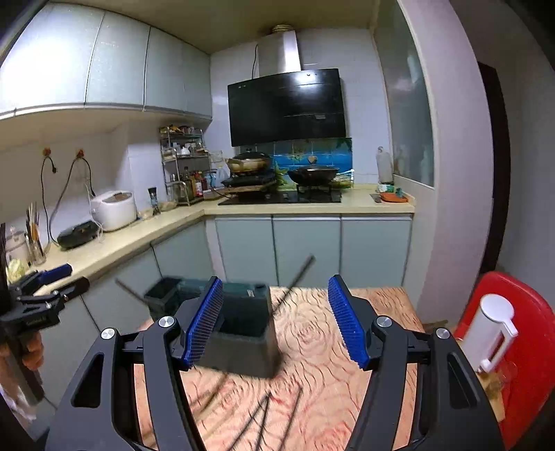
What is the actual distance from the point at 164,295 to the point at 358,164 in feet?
4.821

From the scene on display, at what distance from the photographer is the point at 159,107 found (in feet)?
3.402

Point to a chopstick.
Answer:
(295, 280)

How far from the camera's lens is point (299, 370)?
1.035 feet

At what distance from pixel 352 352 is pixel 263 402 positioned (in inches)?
11.68

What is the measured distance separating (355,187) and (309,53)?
1123mm

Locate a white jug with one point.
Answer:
(492, 333)

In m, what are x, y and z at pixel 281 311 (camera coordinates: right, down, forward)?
(0.014, 0.200, 0.485)

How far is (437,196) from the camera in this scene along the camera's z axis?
24.57 inches

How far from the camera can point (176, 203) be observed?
1.357 meters

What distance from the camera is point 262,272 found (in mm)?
1276

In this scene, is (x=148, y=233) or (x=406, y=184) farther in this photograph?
(x=406, y=184)

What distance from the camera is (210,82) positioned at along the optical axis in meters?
1.503

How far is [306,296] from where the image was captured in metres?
0.534

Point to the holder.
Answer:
(243,333)

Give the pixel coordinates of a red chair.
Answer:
(527, 329)

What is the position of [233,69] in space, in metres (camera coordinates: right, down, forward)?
(-0.353, -1.327, 1.410)

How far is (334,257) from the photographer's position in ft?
3.640

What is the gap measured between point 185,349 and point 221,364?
1.038 feet

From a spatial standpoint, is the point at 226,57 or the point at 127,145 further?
the point at 226,57
